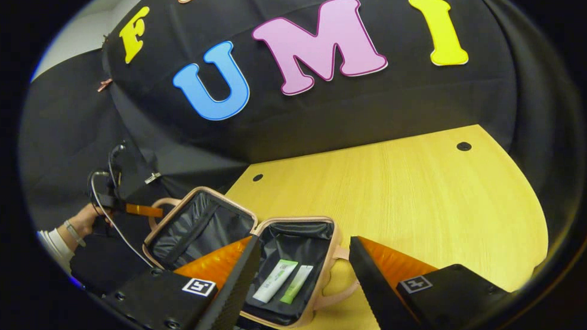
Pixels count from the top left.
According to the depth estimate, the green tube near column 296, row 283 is 344 millimetres from the camera.
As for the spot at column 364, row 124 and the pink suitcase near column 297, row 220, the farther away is the spot at column 364, row 124.
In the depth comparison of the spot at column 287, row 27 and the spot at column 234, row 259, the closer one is the spot at column 234, row 259.
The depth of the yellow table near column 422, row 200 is 393 millimetres.
